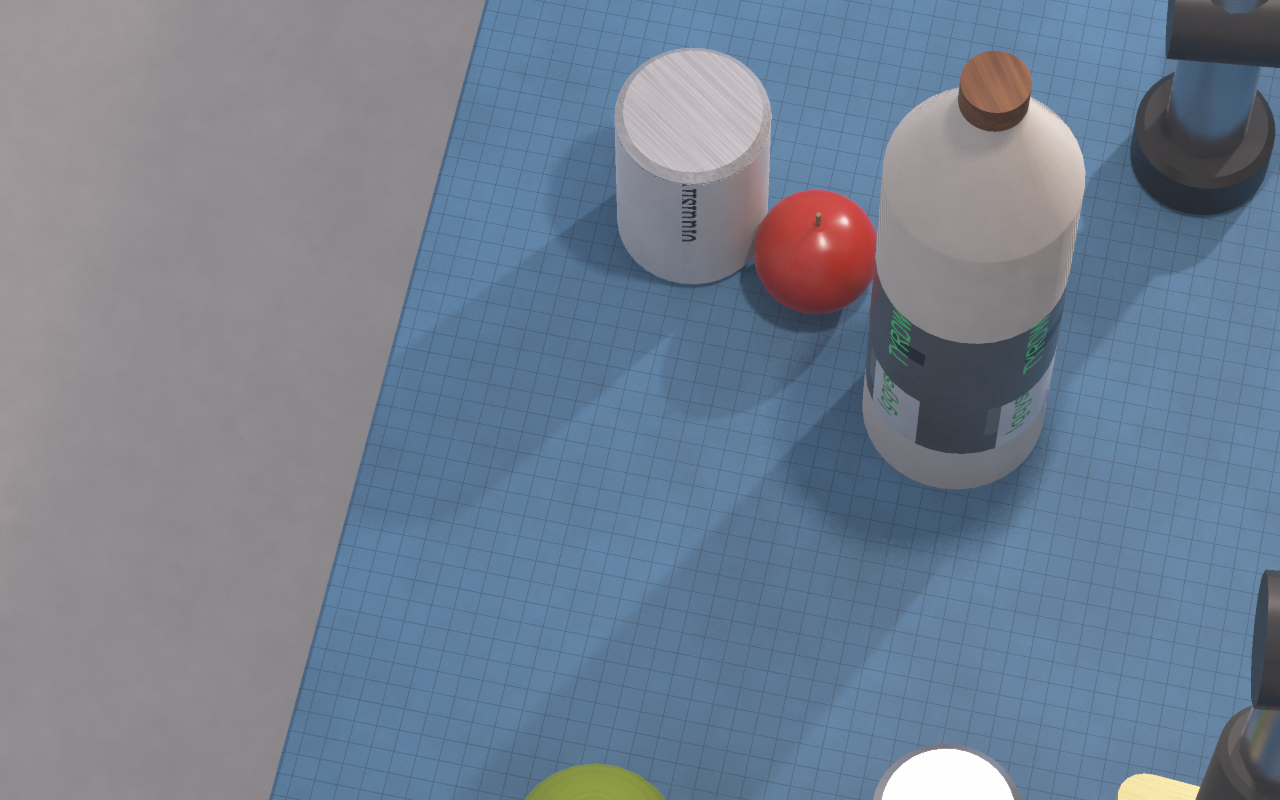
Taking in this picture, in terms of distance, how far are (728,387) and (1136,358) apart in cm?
19.9

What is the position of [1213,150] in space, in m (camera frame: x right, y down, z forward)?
(0.279, -0.121, 2.064)

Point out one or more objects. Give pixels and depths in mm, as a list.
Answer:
- can (692,164): 1986 mm

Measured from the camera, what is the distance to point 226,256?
316.5cm

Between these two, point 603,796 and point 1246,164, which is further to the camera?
point 1246,164

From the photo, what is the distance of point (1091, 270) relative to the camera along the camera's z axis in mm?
2084

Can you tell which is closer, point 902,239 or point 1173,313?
point 902,239

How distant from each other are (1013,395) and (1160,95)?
0.216 metres

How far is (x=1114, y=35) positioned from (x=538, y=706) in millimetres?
463

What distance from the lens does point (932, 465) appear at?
201.3 cm

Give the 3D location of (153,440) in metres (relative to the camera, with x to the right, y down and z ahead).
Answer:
(-0.355, 0.030, 3.099)

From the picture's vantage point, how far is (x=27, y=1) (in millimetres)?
3263

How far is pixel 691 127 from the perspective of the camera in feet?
6.546

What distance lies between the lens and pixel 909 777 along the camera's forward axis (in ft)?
6.033

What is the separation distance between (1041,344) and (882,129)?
233 mm

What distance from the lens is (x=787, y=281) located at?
2.037 m

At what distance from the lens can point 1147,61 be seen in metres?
2.136
